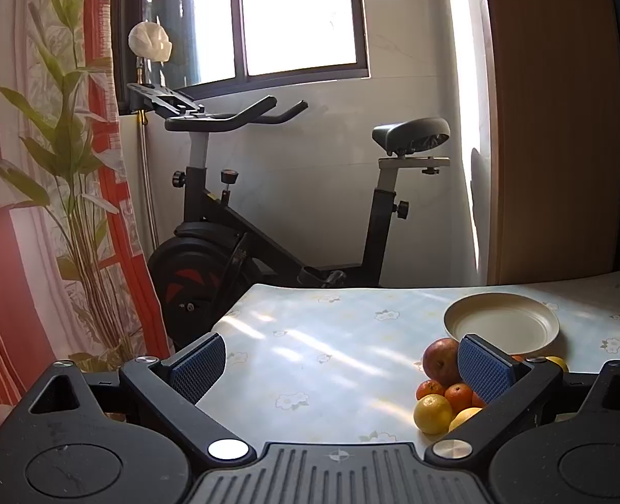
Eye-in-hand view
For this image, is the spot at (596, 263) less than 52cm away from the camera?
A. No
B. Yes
A

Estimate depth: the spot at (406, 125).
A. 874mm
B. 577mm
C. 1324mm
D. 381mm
A

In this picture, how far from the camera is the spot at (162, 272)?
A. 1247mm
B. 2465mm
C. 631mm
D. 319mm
A

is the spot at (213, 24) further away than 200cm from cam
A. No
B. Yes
A

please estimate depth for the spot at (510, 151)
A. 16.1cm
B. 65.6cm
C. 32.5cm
B

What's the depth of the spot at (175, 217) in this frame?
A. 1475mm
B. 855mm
A

